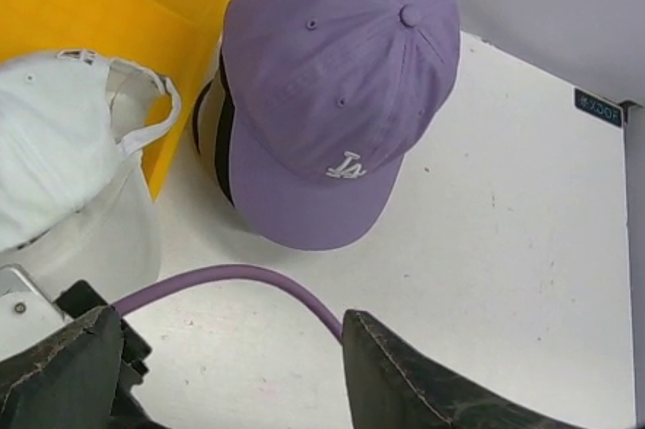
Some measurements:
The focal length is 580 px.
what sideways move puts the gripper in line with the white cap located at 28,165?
left 139 millimeters

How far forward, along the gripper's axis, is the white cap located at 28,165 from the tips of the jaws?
196 millimeters

